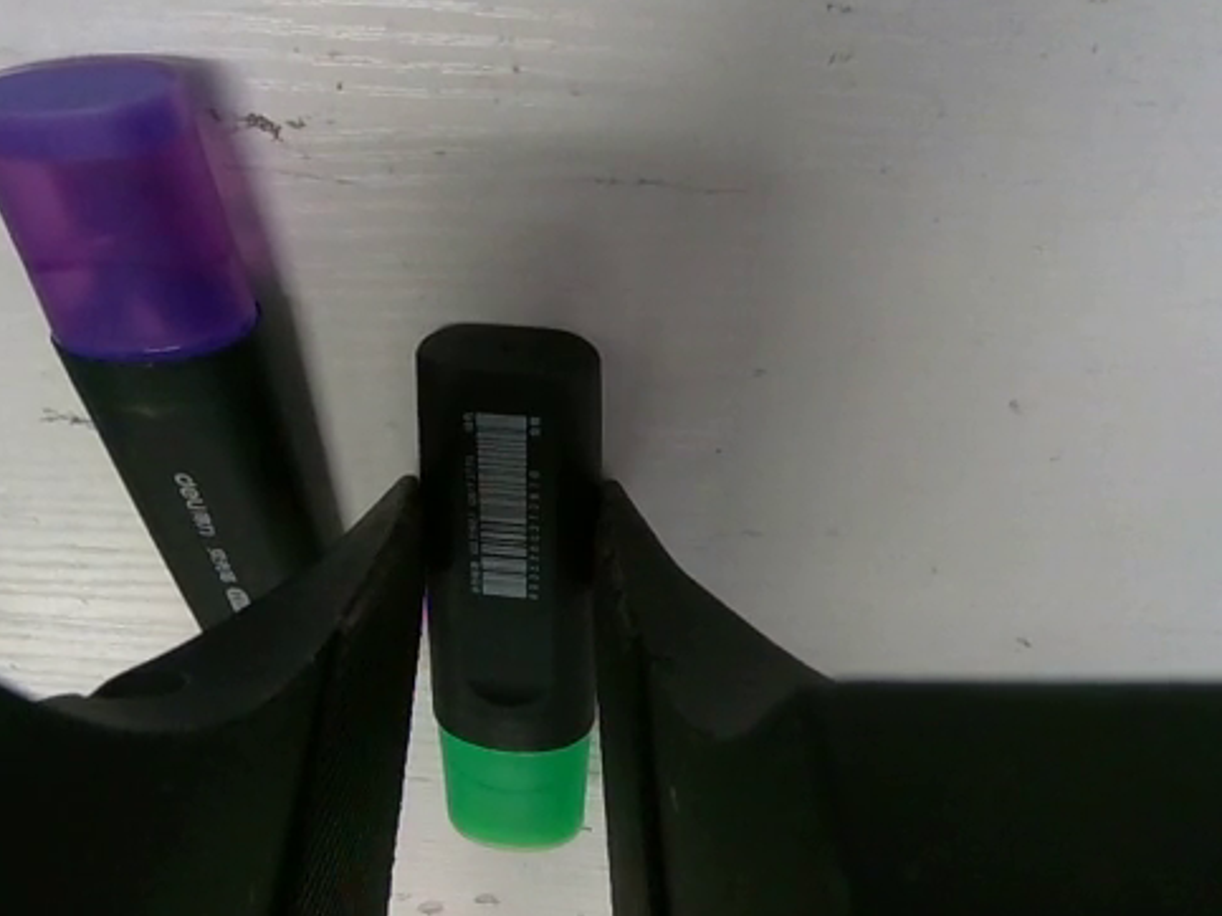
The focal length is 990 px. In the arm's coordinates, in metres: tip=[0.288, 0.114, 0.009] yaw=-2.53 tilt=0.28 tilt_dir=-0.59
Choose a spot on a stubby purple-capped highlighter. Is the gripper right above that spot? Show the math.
Stubby purple-capped highlighter: pixel (163, 352)
Where the gripper would land: (512, 502)
Error right in the image ≈ -0.040 m
Error up in the image ≈ 0.035 m
Image right, in the arm's axes = (cos(yaw), sin(yaw)) = (cos(-2.53), sin(-2.53)) = (-0.819, -0.574)
Image up, in the arm's axes = (-sin(yaw), cos(yaw)) = (0.574, -0.819)
Move = error right · image right + error up · image up = -0.040 · (-0.819, -0.574) + 0.035 · (0.574, -0.819) = (0.053, -0.006) m
Target = tip + move = (0.288, 0.114) + (0.053, -0.006) = (0.341, 0.108) m
Distance to move = √(0.053² + (-0.006)²) = 0.053 m
Lined up (within 0.02 m)? 0.053 ≥ 0.02, so no
